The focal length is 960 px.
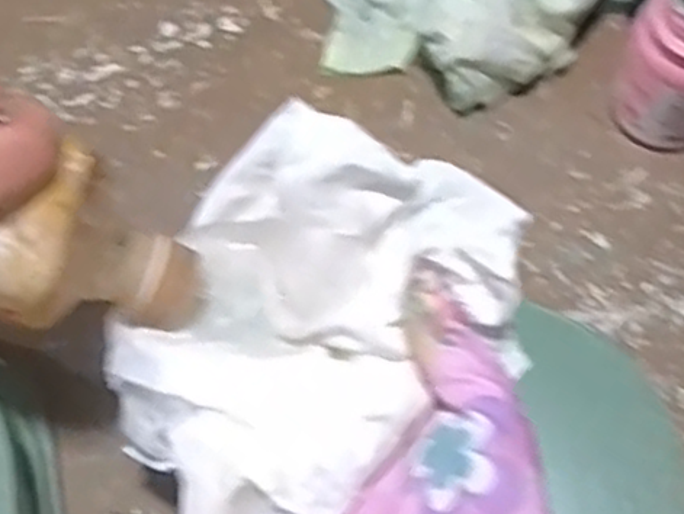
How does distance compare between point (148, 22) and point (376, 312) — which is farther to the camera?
point (148, 22)

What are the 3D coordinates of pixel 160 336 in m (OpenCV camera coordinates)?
(-0.066, 0.029, 0.351)

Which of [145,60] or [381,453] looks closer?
[381,453]

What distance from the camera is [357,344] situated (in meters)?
0.331

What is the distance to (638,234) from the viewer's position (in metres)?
0.474

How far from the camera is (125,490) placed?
433mm

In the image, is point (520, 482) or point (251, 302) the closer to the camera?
point (520, 482)

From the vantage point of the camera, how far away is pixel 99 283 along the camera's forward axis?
1.085ft

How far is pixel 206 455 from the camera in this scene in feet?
1.023

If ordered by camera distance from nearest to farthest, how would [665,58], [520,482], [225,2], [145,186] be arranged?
[520,482]
[665,58]
[145,186]
[225,2]

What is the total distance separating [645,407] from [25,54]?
0.367 m

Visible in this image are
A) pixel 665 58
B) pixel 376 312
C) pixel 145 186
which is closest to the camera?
pixel 376 312

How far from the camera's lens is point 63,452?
435mm

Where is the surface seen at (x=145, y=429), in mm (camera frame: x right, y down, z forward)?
(-74, 65, 367)

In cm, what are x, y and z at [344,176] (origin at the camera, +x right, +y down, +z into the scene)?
(0.1, -2.8, 33.2)

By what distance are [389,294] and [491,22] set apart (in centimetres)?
19.5

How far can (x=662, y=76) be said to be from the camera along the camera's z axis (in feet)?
1.437

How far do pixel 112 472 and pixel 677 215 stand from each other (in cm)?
29.6

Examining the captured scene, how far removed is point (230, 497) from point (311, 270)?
87 mm

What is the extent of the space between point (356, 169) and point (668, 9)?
193 mm

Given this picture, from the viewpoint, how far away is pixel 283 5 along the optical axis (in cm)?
53.7

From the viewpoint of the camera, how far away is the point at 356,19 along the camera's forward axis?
0.525m

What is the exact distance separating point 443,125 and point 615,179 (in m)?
0.091
